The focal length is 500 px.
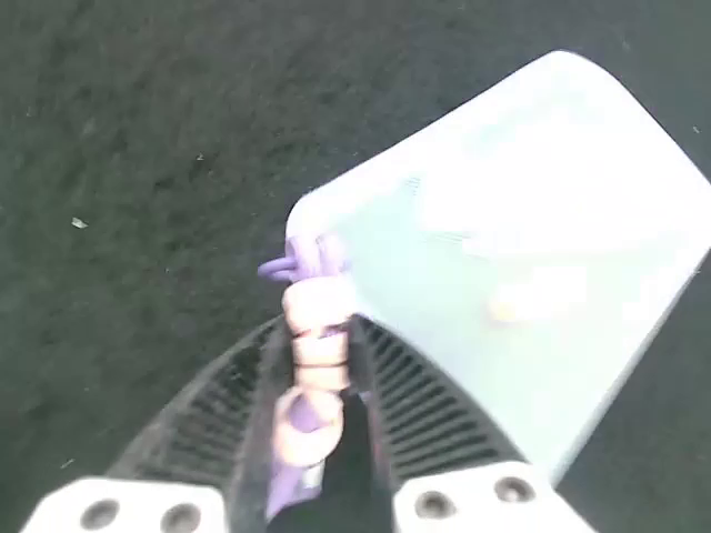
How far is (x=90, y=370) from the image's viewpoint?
21.1 centimetres

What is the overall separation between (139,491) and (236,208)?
0.17 metres

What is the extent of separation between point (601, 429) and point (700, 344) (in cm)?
6.9

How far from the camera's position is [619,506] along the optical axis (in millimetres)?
235

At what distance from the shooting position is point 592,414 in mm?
239

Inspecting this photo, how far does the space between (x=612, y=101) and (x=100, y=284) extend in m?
0.26

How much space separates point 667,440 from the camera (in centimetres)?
24.4

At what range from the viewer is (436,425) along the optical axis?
92mm

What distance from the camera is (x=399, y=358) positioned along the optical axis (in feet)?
0.37

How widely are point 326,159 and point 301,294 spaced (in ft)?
0.40

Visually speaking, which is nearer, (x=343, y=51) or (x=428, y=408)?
(x=428, y=408)

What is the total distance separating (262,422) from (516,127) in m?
0.21

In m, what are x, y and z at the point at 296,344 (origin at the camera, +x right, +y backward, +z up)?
(-0.013, -0.126, -0.022)

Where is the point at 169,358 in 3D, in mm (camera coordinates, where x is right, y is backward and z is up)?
(-77, -216, -43)

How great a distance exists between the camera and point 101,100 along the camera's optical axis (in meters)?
0.23

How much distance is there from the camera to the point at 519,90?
10.11 inches

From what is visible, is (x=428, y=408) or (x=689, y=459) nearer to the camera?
(x=428, y=408)

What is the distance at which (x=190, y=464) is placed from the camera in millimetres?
83

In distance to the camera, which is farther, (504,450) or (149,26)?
(149,26)

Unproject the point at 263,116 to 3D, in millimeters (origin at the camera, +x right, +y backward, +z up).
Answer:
(-40, -237, 66)

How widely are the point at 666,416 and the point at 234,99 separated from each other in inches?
10.09
